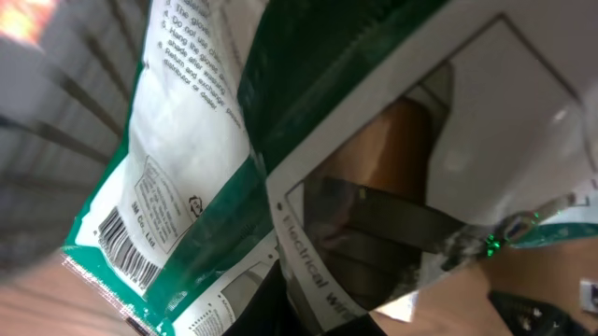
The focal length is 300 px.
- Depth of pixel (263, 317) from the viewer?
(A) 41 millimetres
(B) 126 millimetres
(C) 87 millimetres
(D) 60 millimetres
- (D) 60 millimetres
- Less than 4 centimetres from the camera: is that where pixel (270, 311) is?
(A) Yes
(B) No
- (B) No
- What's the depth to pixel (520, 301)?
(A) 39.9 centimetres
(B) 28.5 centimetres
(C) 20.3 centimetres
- (A) 39.9 centimetres
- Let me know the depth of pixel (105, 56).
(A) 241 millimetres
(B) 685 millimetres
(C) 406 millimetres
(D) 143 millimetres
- (C) 406 millimetres
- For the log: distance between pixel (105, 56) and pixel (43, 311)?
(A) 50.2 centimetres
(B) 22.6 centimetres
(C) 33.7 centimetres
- (C) 33.7 centimetres
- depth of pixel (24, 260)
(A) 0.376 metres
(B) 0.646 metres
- (A) 0.376 metres
